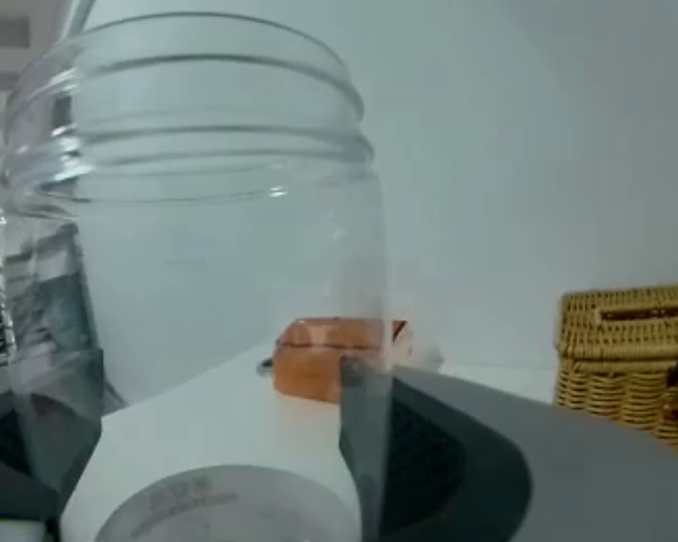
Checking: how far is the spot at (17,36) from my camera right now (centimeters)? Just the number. 149.3
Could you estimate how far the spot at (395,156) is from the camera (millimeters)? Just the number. 403
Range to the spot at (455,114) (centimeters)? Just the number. 35.0
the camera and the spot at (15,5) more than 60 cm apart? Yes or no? Yes.
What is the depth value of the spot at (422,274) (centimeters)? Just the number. 43.2
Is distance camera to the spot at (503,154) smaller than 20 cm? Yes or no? No.
